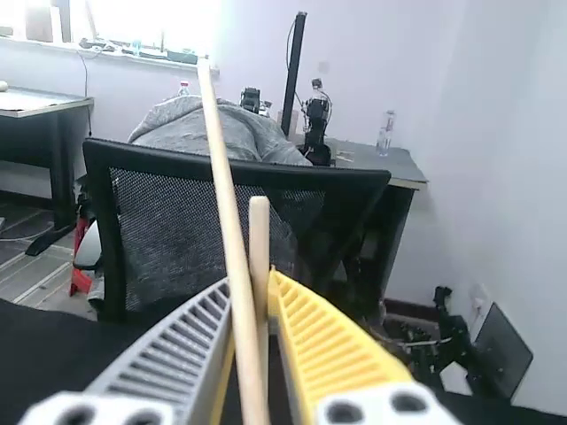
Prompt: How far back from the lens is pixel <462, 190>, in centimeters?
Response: Maybe 181.8 cm.

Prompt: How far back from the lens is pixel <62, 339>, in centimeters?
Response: Maybe 52.7 cm.

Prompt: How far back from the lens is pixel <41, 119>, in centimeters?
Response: Maybe 220.2 cm.

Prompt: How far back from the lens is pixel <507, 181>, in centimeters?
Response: Maybe 151.1 cm.

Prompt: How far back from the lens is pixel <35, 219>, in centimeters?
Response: Maybe 251.8 cm.

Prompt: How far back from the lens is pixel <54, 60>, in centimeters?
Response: Maybe 224.2 cm.

